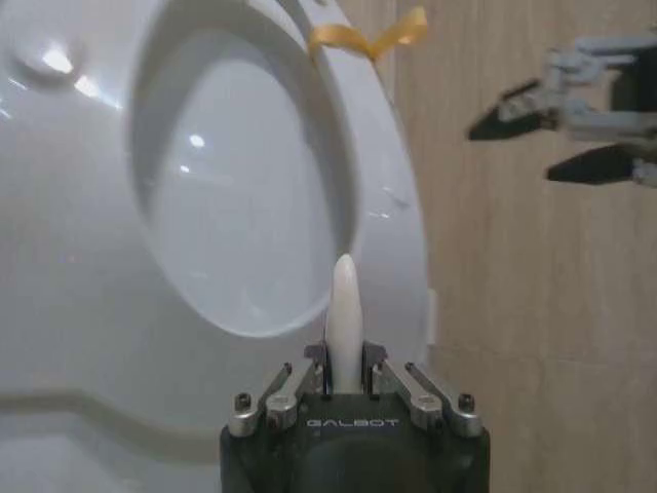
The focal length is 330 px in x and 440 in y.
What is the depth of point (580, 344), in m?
0.478
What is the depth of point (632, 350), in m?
0.429
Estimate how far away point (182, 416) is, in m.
0.237
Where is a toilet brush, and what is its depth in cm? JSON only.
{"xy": [344, 317], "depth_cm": 18.6}
